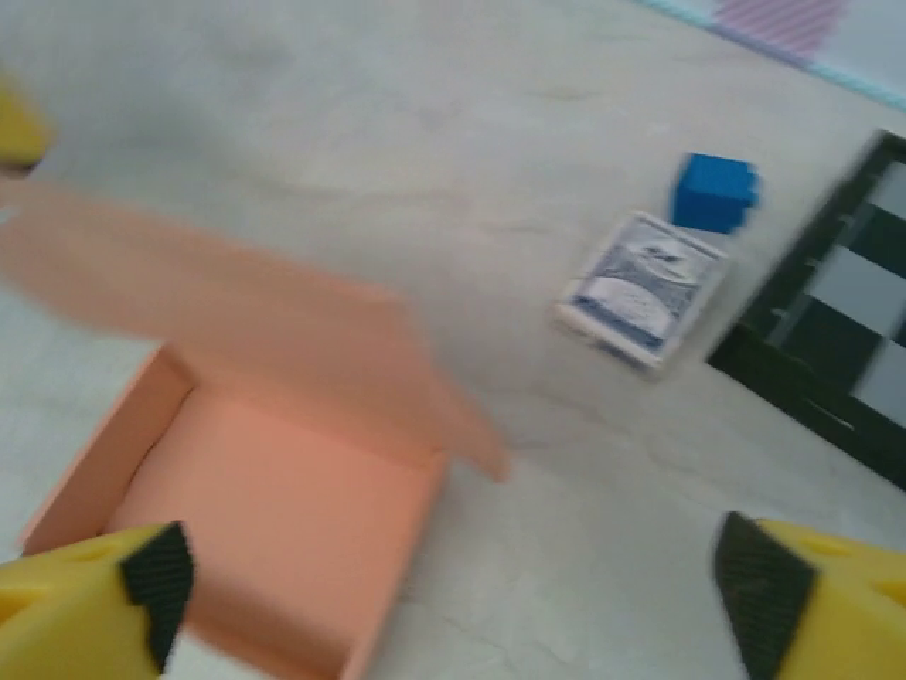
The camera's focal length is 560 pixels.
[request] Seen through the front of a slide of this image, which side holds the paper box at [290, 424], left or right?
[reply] Left
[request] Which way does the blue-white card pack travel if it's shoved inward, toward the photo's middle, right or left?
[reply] Left
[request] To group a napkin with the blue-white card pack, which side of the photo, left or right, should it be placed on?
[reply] Right
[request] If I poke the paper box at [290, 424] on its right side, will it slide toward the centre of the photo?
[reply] No
